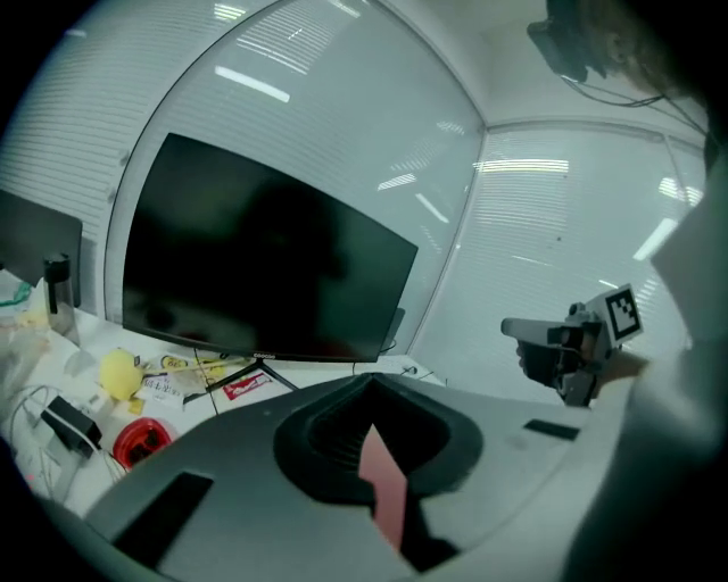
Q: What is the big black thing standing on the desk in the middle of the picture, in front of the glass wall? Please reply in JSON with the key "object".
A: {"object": "monitor"}
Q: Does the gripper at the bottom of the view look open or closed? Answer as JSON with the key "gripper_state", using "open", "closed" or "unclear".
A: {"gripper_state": "unclear"}
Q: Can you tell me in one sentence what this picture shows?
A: A wide-angle view of a cluttered white desk with a dark screen on it, seen past a grey gripper device, with a person partly visible on the right beside another device bearing a black-and-white square marker.
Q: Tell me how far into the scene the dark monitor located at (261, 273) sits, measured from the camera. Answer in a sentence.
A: The distance from the camera to the dark monitor located at (261, 273) is 0.277 m.
